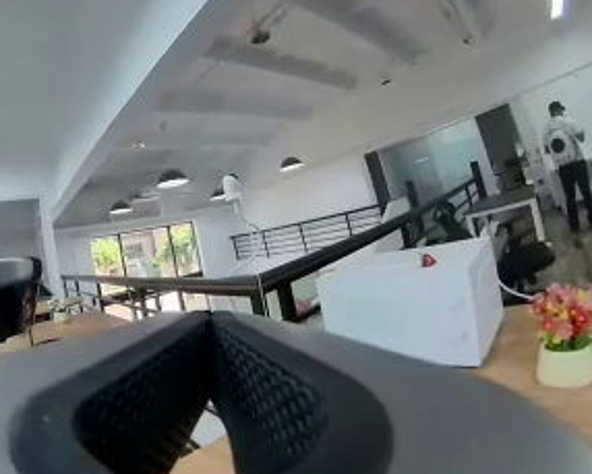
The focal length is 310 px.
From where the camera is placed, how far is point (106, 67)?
191.2 centimetres

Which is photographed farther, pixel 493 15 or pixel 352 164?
pixel 352 164

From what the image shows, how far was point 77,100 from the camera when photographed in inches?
102.89

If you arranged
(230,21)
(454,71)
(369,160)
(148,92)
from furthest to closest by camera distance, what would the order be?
(369,160) > (454,71) > (148,92) > (230,21)

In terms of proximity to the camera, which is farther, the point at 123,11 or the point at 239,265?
the point at 239,265

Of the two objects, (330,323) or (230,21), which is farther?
(230,21)

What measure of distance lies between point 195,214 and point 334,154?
364.2cm

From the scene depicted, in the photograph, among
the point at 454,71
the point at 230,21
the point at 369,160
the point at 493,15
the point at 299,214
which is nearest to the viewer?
the point at 230,21

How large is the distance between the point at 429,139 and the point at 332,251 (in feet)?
21.383

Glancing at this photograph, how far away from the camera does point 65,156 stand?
3.273 metres

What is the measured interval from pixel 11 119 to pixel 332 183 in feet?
22.084

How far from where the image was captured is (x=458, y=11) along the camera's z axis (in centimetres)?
384.7

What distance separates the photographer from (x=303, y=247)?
25.289ft

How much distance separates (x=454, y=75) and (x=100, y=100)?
6.240m

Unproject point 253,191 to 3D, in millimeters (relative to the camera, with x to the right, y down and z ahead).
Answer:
(-1136, -1228, 8439)

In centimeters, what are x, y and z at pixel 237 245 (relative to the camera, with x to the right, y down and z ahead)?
(-149.5, 23.7, 802.8)

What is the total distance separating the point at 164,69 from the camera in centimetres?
139.2

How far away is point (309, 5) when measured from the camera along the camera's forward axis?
3.114 meters

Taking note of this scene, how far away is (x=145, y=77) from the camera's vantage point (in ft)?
4.691

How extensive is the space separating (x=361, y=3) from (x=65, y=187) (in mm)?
4617

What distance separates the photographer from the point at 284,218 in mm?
8011

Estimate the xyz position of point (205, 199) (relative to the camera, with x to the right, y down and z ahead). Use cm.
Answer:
(-222.5, -89.4, 753.7)

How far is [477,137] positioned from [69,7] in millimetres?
7827
